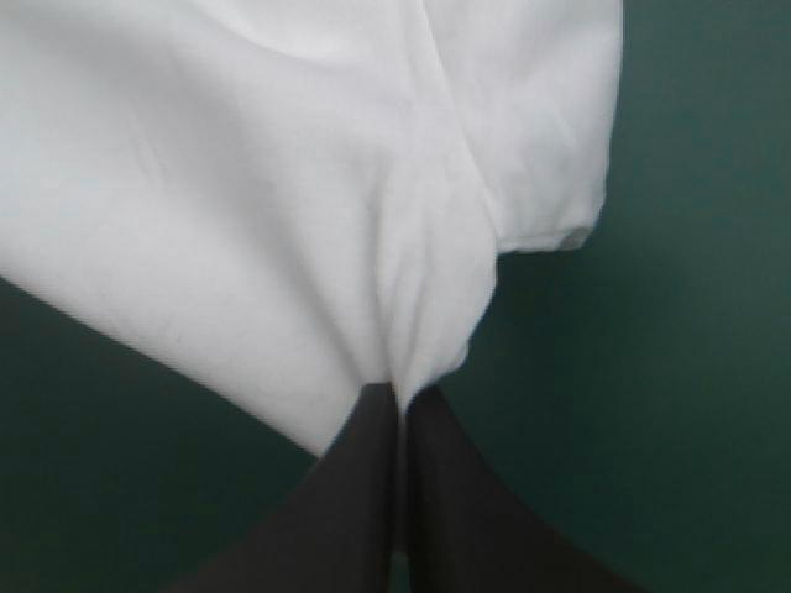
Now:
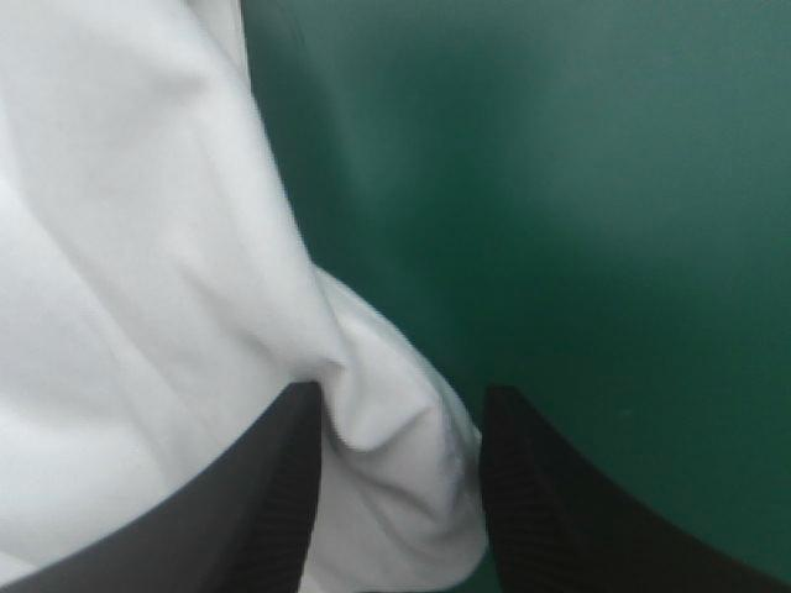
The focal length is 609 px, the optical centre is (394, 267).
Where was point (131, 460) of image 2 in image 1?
out of view
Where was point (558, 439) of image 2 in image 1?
on the gripper
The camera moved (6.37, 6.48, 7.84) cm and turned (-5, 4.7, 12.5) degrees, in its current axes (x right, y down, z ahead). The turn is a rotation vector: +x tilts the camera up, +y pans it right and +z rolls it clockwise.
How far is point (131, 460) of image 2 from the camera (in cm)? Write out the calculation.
In image 1: out of view, so can't triangulate
Depth by eye: about 14.3 cm
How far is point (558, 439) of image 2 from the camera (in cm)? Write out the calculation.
In image 1: it moves with the camera, so can't triangulate
Depth by eye: about 9.7 cm
